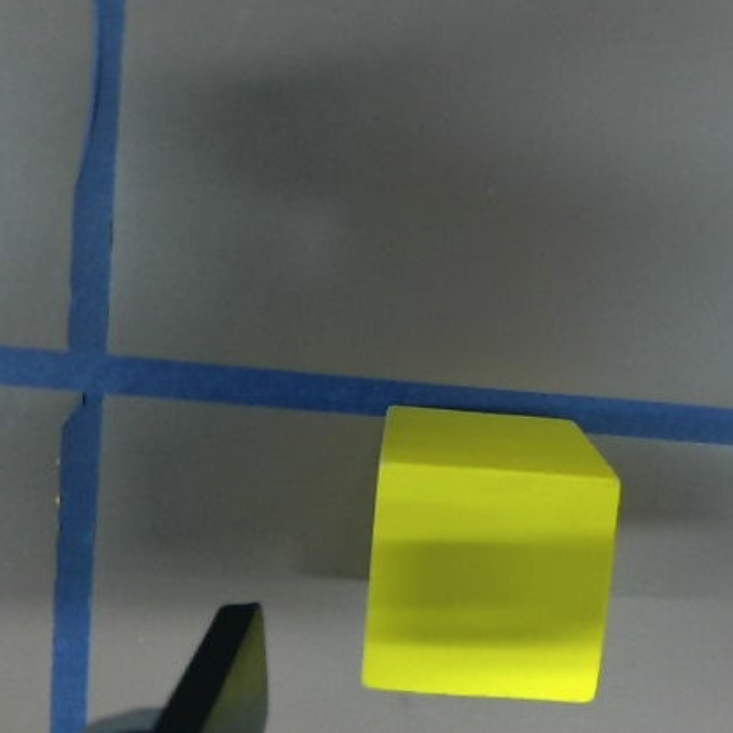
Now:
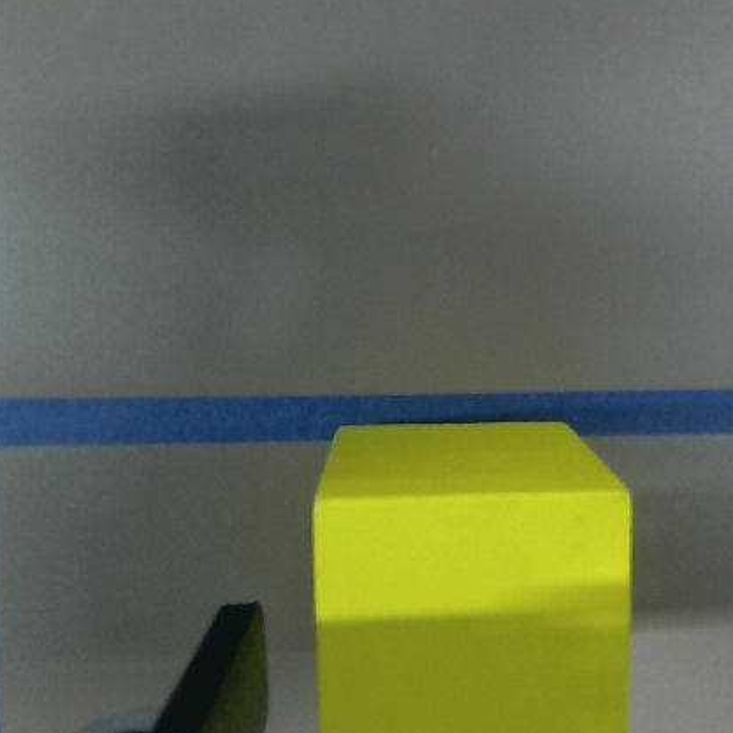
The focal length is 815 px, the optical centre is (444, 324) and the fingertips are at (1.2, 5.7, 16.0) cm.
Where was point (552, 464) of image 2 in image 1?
[561, 453]
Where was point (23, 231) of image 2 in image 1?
[151, 222]
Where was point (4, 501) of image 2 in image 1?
[113, 440]
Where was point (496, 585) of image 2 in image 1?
[511, 539]
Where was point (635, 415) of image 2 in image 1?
[630, 420]
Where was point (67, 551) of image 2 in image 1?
[159, 485]
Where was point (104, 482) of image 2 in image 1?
[195, 432]
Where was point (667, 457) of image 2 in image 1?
[652, 458]
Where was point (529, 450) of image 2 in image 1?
[543, 440]
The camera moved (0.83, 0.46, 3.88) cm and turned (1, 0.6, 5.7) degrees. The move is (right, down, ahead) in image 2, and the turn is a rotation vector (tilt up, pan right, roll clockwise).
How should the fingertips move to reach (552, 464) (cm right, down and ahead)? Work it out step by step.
Same point in image 1: (561, 453)
Lens distortion: small
With the camera's turn undone = (561, 453) rotated by (-1, -0.6, -5.7) degrees = (566, 456)
Disparity in x = 566 - 552 = 14 px
Pixels from centre = 566 - 444 = 122 px
Depth = (focal length * move right - pixels from centre * move ahead) / disparity = (815 * 0.83 - 122 * 3.88) / 14 = (676.45 - 473.36) / 14 = 203.09 / 14 = 14.5 cm
Right of the camera = (x - centre x) * depth / focal length = (552 - 444) * 14.5 / 815 = 1.9 cm
Down from the camera = (y - centre y) * depth / focal length = (464 - 324) * 14.5 / 815 = 2.5 cm
Offset = (right, down, depth) - fingertips = (1.9, 2.5, 14.5) - (1.2, 5.7, 16.0) = (0.7, -3.2, -1.5) cm
If I closed now, would that point be between the fingertips? no
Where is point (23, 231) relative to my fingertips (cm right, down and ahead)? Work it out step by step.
Same point in image 1: (151, 222)
Lens distortion: small
With the camera's turn undone = (151, 222) rotated by (-1, -0.6, -5.7) degrees = (134, 266)
Disparity in x = 134 - 23 = 111 px
Pixels from centre = 134 - 444 = -310 px
Depth = (focal length * move right - pixels from centre * move ahead) / disparity = (815 * 0.83 - (-310) * 3.88) / 111 = (676.45 - (-1202.8)) / 111 = 1879.25 / 111 = 16.9 cm
Right of the camera = (x - centre x) * depth / focal length = (23 - 444) * 16.9 / 815 = -8.7 cm
Down from the camera = (y - centre y) * depth / focal length = (231 - 324) * 16.9 / 815 = -1.9 cm
Offset = (right, down, depth) - fingertips = (-8.7, -1.9, 16.9) - (1.2, 5.7, 16.0) = (-9.9, -7.6, 0.9) cm
If I closed now, would that point be between the fingertips? no
